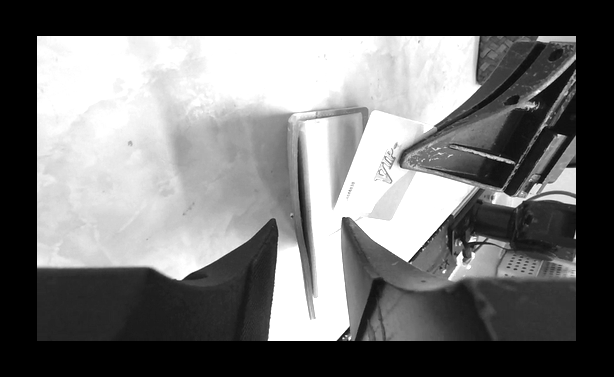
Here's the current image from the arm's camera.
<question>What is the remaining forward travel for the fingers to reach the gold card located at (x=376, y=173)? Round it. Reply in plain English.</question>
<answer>About 6 centimetres, forward only.</answer>
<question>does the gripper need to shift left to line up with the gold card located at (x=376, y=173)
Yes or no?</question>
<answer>no</answer>
